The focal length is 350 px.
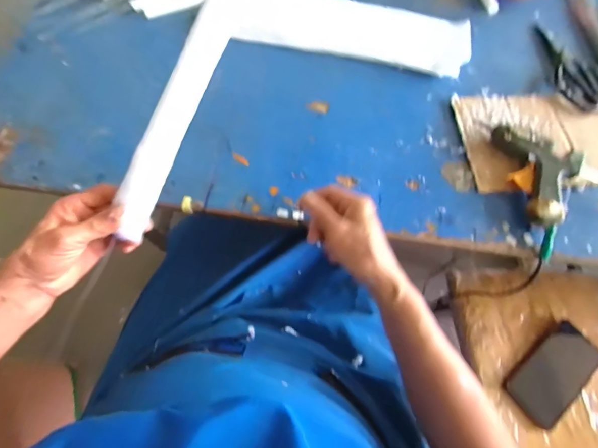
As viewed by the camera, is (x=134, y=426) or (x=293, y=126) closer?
(x=134, y=426)

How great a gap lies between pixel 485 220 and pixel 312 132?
9.61 inches

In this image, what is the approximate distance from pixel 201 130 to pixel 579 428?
678 millimetres

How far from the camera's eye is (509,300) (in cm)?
63.4

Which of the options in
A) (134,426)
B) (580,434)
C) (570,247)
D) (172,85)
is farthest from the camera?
(580,434)

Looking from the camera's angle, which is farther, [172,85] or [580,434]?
[580,434]

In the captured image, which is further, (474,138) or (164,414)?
(474,138)

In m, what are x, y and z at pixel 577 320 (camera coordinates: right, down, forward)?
(0.477, 0.162, 0.622)

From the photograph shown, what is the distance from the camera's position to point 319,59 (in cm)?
49.9

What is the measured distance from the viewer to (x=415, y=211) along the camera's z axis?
434 millimetres

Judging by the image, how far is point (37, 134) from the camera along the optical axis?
43.2cm

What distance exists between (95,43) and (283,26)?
10.83 inches

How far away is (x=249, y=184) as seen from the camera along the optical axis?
432 mm

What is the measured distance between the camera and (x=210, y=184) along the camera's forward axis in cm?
42.7

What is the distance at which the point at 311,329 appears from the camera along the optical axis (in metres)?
0.429

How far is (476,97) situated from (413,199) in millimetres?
197

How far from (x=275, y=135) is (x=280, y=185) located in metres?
0.077

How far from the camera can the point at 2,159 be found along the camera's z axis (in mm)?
427

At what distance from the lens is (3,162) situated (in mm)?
426

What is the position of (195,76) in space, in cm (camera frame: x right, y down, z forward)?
(-9.8, -14.0, 31.9)

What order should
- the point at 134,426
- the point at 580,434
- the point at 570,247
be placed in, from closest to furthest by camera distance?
the point at 134,426 < the point at 570,247 < the point at 580,434

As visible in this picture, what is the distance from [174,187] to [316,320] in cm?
23.5

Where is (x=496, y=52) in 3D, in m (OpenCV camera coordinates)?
(0.312, -0.271, 0.530)
